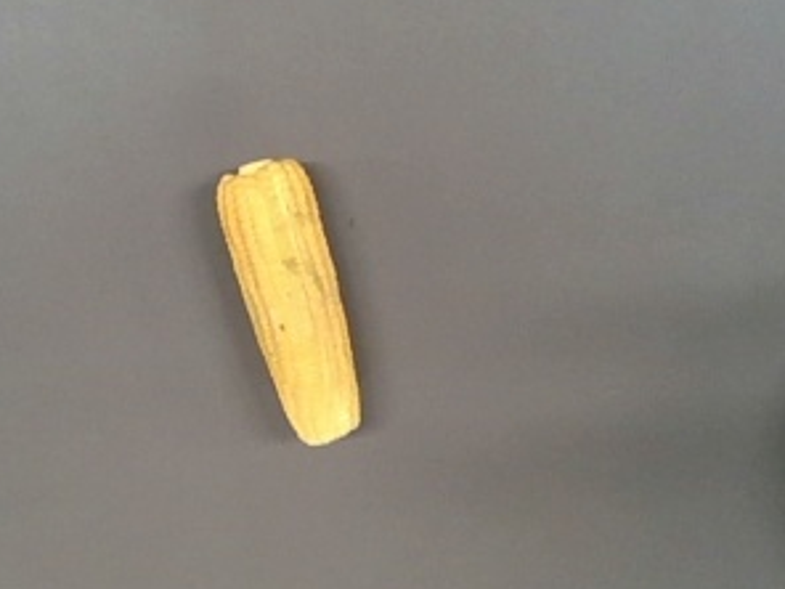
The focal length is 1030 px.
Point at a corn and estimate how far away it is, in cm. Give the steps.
Pixel: (269, 208)
Edges: (256, 164), (328, 441)
Apparent size = √((328 − 256)² + (441 − 164)²) = 286 px
Real size ≈ 15.3 cm
Distance = focal length × real size / apparent size = 1030 × 15.3 / 286 = 55.1 cm
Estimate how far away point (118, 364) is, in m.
0.588
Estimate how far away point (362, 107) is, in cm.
55.6
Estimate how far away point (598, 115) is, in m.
0.553
